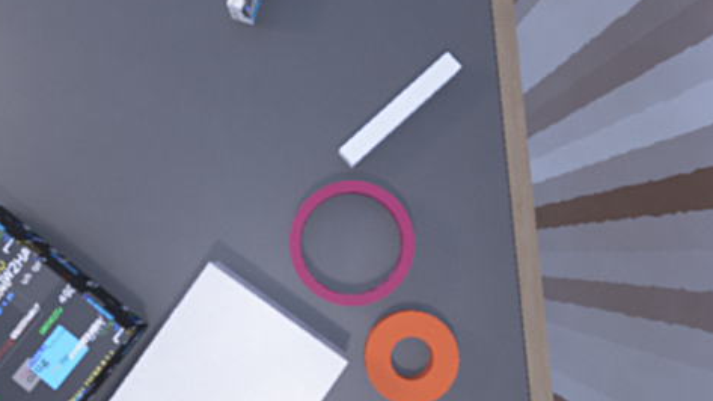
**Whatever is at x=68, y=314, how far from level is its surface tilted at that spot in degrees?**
0°.

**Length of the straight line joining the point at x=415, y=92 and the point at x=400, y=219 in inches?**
3.8 inches.

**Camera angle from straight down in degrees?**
5°.

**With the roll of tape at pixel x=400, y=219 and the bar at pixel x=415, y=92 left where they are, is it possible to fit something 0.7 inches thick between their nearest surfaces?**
No.

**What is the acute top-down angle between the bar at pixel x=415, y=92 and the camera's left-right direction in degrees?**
42°.

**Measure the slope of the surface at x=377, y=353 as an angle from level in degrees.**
0°.

